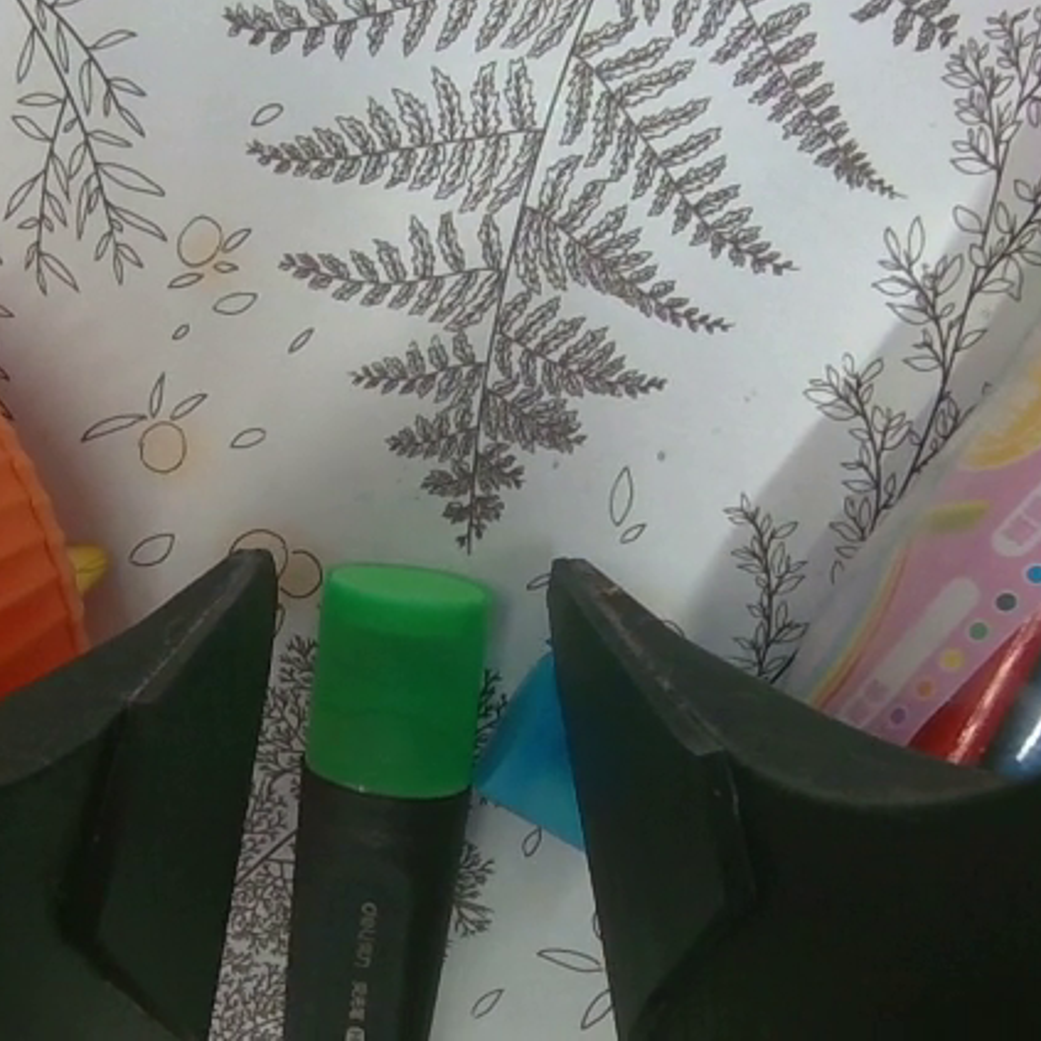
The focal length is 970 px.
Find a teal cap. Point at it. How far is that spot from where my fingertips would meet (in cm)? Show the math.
Where the fingertips would meet: at (409, 576), depth ≈ 14.9 cm
Teal cap: at (402, 633), depth ≈ 14.1 cm
Forward = object depth - fingertip depth = 14.1 - 14.9 = -0.8 cm
Right of the fingertips ≈ -0.1 cm
Down from the fingertips ≈ 0.7 cm
Straight-line distance = √(forward² + right² + down²) = √((-0.8)² + (-0.1)² + 0.7²) = 1.1 cm
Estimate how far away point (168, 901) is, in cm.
9.2
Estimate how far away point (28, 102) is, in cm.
15.1
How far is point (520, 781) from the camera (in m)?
0.151
